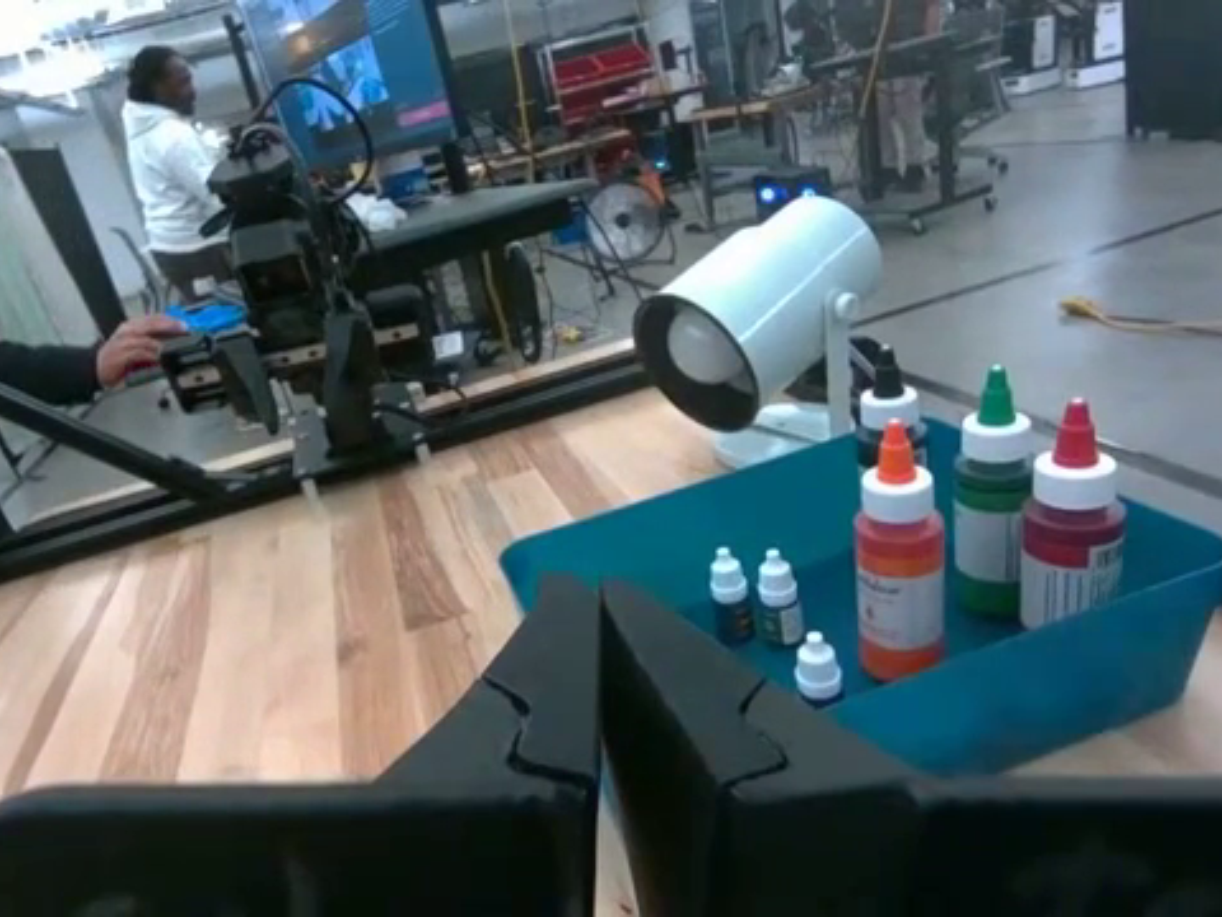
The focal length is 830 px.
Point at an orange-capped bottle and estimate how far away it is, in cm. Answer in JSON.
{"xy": [899, 520], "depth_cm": 33.4}
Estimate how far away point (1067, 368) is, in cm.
273.3
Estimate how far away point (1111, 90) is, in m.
4.120
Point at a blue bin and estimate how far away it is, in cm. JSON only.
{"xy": [1029, 689], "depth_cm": 30.9}
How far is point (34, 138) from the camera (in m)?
4.042
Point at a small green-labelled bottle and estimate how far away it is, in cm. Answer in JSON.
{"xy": [996, 457], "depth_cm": 36.4}
